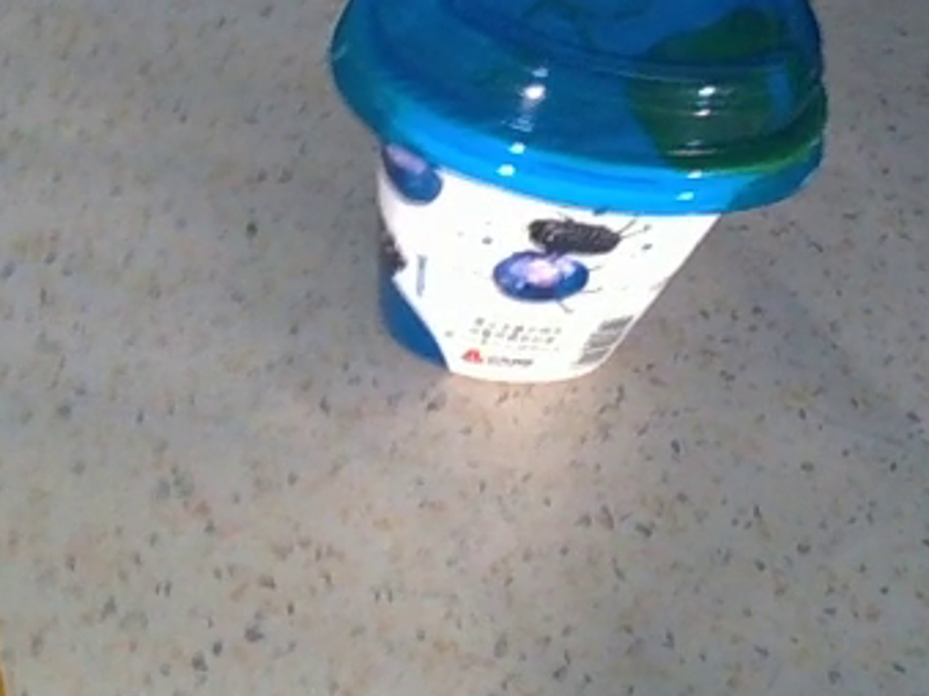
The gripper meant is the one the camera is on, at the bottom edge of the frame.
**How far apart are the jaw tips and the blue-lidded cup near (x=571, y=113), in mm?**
118 mm.

